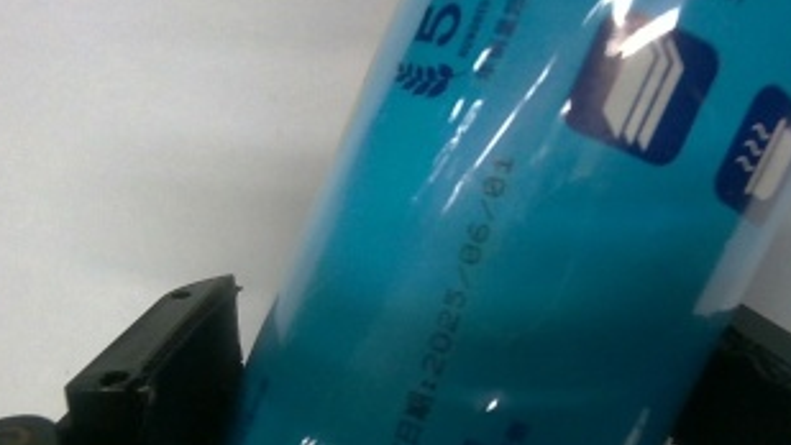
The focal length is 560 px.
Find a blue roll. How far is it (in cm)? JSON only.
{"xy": [508, 300], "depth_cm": 5.7}
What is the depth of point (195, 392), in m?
0.08
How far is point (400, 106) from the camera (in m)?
0.06
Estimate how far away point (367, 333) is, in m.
0.06
